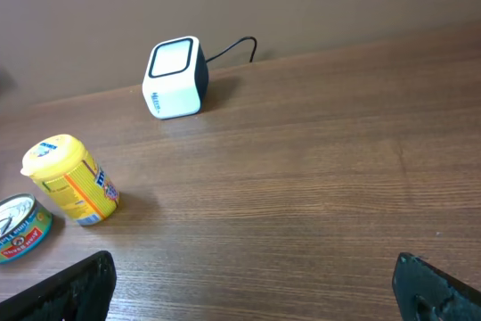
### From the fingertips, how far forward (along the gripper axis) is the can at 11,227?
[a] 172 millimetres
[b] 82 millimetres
[a] 172 millimetres

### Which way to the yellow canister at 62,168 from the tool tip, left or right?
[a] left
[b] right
[a] left

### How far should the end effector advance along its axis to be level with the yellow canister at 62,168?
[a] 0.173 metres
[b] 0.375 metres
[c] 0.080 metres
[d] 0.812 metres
[a] 0.173 metres

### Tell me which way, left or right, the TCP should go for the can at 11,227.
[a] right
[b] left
[b] left

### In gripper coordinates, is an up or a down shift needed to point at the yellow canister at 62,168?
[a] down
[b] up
[a] down

